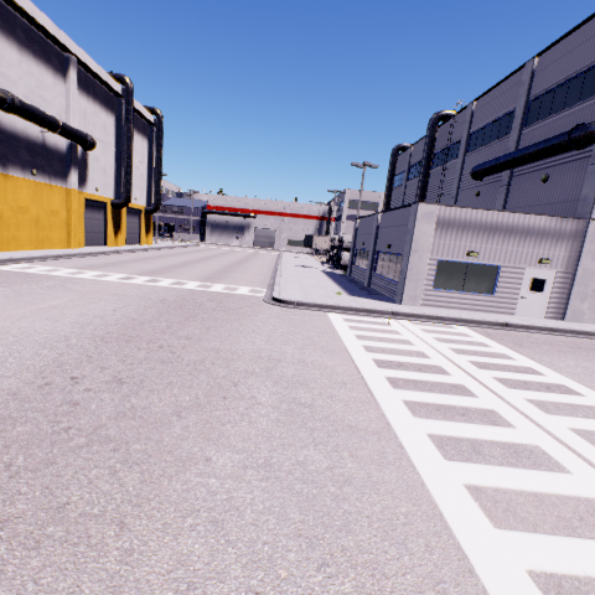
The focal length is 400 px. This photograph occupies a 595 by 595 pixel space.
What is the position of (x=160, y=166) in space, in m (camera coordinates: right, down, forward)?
(-17.52, -16.44, 50.25)

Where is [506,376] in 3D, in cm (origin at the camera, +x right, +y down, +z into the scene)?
(541, 209, 1069)

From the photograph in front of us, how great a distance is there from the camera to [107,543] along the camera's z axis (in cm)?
345

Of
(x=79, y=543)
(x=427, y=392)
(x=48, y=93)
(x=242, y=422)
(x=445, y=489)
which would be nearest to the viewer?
(x=79, y=543)

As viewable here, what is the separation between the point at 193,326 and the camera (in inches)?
475

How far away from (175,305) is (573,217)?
1859 cm

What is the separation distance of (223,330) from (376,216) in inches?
735

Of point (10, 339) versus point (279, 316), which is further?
point (279, 316)

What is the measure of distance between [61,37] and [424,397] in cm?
3527

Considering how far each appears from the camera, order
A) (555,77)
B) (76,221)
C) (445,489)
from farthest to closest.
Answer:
(76,221) → (555,77) → (445,489)

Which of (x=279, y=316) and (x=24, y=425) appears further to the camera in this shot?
(x=279, y=316)

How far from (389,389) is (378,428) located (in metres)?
2.03

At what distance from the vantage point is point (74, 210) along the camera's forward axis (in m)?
32.9

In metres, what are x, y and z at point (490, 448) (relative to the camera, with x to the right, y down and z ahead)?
(3.06, 2.43, 6.46)

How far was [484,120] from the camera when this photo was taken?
32478mm

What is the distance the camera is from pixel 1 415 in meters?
5.42

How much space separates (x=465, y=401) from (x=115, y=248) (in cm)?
3842

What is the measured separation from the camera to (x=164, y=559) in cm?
338

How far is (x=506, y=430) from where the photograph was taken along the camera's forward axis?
23.7 ft

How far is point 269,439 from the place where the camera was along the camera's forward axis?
579 centimetres

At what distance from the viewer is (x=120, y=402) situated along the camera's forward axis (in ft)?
20.8

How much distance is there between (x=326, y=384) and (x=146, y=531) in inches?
204

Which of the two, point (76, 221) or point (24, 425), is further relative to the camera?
point (76, 221)
